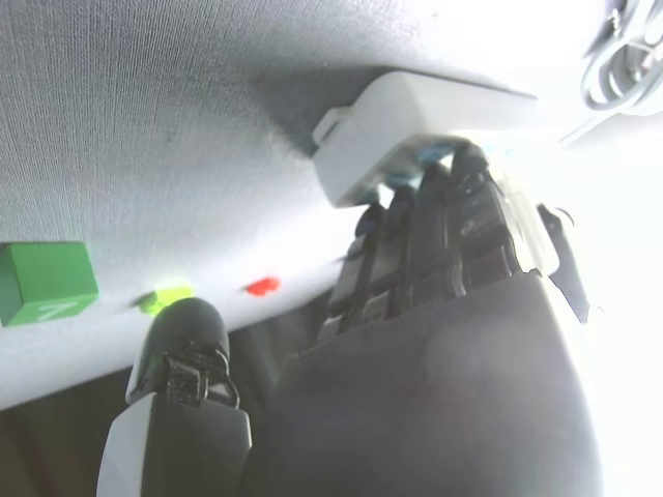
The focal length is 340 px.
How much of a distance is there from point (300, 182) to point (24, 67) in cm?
11.7

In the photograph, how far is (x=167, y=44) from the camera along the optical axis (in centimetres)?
7.8

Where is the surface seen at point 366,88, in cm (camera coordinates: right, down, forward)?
(0.6, -6.2, 12.3)

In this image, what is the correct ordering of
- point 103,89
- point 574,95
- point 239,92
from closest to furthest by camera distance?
point 103,89, point 239,92, point 574,95

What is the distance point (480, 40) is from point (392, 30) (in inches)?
1.78

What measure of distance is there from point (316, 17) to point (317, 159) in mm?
57

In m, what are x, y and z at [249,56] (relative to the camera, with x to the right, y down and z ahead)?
(-0.028, -0.055, 0.092)

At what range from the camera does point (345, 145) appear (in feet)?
0.412

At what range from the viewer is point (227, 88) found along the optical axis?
0.099 m

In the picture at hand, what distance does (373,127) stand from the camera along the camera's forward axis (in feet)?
0.375

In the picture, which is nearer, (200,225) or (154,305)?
(200,225)

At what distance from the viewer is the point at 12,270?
0.368 ft

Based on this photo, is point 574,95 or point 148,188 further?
point 574,95

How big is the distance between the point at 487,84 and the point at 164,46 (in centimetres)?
14.0

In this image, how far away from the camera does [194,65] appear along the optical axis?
0.087m

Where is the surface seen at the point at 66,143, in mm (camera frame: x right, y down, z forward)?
(-77, -31, 89)

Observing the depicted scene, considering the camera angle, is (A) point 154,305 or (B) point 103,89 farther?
(A) point 154,305

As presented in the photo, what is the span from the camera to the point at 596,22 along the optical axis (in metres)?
0.148

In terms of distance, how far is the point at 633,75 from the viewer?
18.3cm

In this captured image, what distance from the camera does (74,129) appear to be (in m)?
0.087

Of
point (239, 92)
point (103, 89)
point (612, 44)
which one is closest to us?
point (103, 89)

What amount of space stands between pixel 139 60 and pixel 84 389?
55.9 cm

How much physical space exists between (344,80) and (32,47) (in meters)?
0.083
